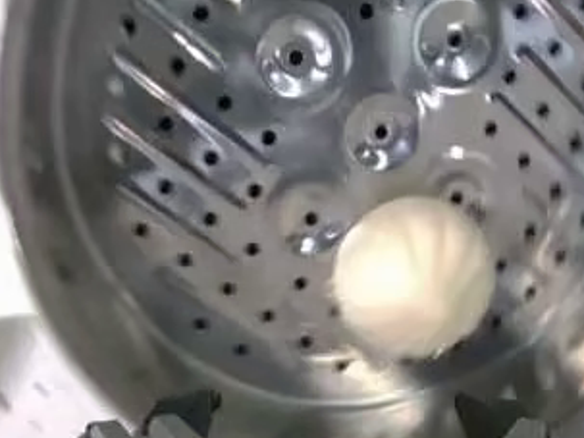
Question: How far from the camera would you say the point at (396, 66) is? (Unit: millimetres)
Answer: 288 mm

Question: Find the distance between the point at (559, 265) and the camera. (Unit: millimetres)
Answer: 324 mm

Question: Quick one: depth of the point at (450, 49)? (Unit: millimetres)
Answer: 288 mm

